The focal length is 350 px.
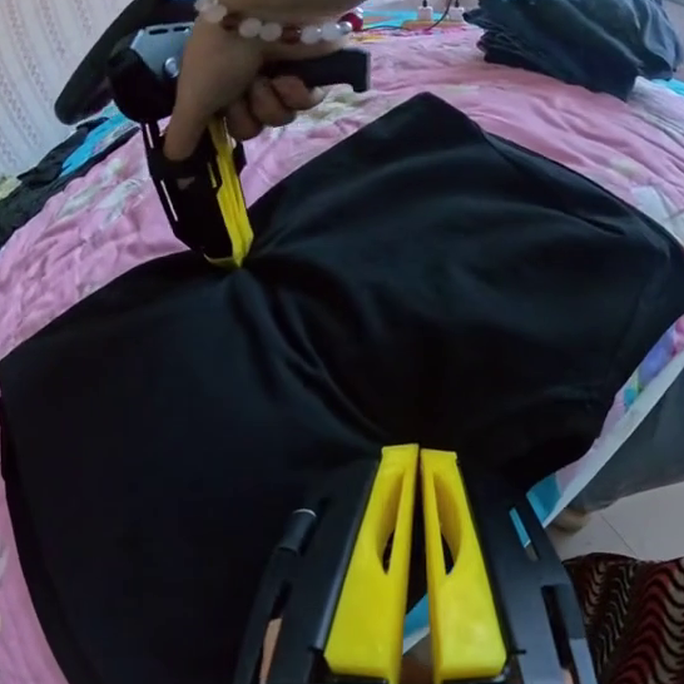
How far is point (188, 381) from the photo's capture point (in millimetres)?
266

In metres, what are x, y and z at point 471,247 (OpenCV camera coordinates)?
(0.103, -0.083, 0.284)

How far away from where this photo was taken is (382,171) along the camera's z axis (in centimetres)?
36.3

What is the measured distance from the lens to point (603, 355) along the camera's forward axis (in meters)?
0.239

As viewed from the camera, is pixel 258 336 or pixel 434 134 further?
pixel 434 134

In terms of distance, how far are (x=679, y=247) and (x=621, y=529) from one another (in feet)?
2.205

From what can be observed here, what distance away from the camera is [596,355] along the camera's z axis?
238 millimetres

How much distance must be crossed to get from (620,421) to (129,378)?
0.438m

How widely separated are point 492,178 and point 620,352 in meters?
0.209

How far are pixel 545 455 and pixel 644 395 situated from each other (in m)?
0.168

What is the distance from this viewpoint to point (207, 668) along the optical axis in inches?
6.44

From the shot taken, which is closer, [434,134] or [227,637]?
[227,637]

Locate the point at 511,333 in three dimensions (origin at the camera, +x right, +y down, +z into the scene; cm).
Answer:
(12.3, -1.1, 24.4)

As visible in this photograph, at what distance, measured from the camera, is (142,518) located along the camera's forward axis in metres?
0.220

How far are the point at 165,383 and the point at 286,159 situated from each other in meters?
0.367

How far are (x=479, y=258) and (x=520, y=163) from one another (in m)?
0.152

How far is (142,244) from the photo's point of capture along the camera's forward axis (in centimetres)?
42.8

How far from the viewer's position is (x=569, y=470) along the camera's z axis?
0.224 meters

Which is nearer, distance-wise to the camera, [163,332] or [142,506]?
[142,506]

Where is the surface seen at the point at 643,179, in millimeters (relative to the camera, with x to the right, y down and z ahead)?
(355, -245, 333)

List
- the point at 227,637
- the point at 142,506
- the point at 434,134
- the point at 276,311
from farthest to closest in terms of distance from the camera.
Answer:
the point at 434,134, the point at 276,311, the point at 142,506, the point at 227,637

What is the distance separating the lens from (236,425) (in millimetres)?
240

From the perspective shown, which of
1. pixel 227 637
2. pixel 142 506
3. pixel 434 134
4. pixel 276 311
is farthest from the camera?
pixel 434 134
